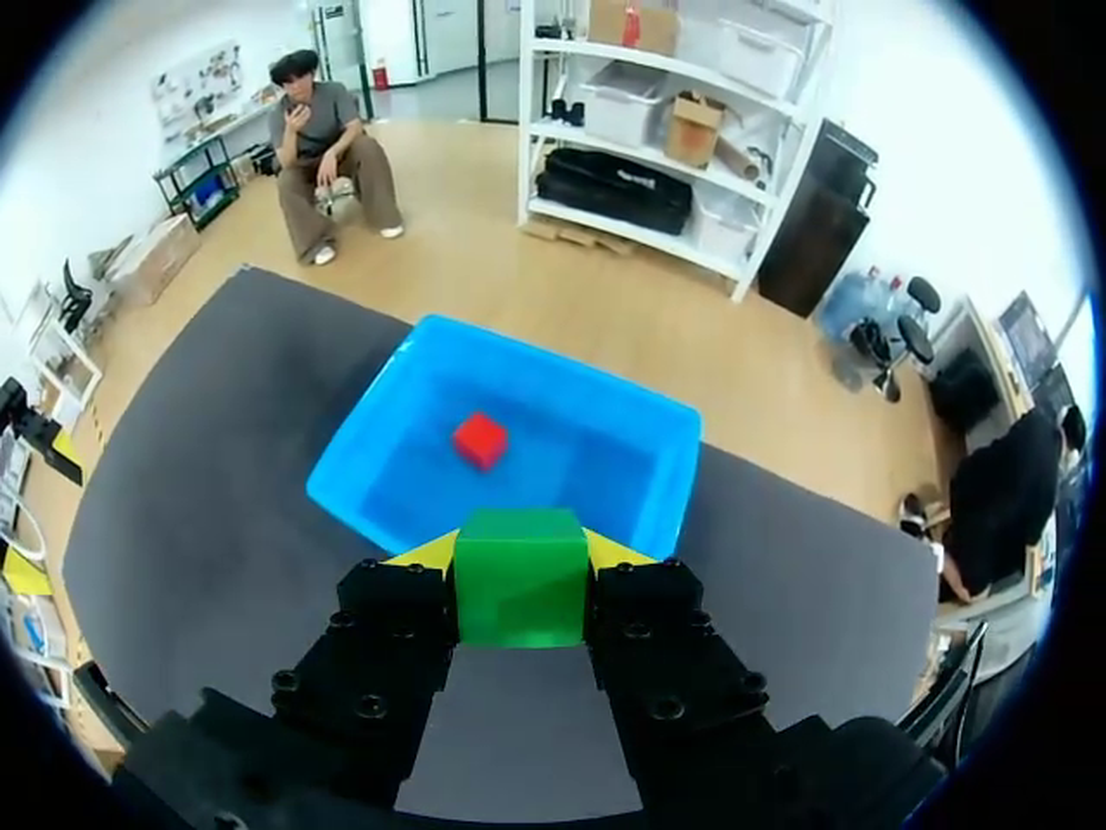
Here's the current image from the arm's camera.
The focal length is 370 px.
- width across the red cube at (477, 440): 0.038m
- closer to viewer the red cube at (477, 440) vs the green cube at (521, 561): the green cube
